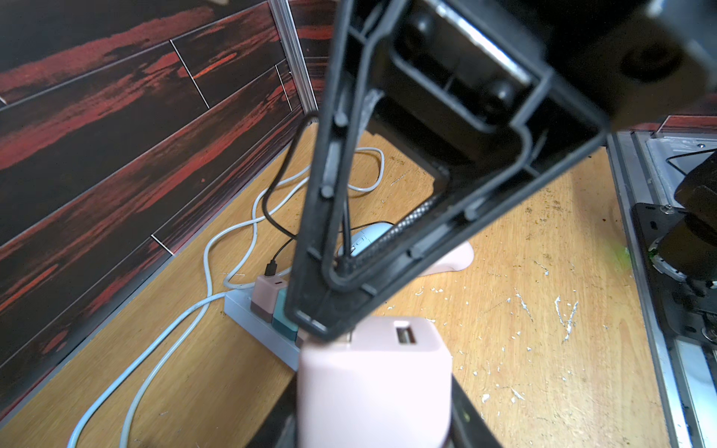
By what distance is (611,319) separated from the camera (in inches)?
11.54

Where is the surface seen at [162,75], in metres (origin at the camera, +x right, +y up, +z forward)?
(-0.346, 0.239, 0.424)

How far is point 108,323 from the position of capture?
0.396 m

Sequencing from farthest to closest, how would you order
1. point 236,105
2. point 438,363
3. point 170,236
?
point 236,105, point 170,236, point 438,363

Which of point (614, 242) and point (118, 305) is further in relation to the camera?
point (118, 305)

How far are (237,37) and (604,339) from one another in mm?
772

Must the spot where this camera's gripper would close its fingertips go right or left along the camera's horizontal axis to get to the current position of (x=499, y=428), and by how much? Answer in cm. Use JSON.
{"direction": "right", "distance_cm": 12.9}

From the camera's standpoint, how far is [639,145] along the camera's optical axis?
18.22 inches

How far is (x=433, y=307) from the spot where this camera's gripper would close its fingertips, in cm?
25.8

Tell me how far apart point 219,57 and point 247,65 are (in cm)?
7.0

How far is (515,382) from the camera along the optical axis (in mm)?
269

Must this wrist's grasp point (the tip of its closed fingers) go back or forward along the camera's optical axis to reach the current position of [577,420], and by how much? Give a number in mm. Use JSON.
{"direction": "forward", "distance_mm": 147}

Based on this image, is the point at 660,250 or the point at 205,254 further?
the point at 205,254

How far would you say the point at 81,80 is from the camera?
34.4cm

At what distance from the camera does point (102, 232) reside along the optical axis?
0.392 metres

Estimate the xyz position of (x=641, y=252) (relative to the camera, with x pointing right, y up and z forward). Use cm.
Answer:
(36.7, -3.3, 33.7)

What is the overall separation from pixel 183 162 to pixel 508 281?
0.589 metres

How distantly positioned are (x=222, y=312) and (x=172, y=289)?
0.116 metres

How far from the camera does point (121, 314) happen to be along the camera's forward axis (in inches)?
15.83

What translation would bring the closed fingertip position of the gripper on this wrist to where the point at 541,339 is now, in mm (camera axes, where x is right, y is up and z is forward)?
(200, -72, 195)

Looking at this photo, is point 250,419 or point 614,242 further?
point 614,242

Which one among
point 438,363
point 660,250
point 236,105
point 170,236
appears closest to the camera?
point 438,363

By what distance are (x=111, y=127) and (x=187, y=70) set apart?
0.160 meters

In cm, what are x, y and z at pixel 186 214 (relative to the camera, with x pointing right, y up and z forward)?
(-36.3, 2.3, 50.3)

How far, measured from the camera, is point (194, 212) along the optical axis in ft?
1.699

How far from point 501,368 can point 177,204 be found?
58.4 cm

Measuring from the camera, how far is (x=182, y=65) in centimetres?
44.8
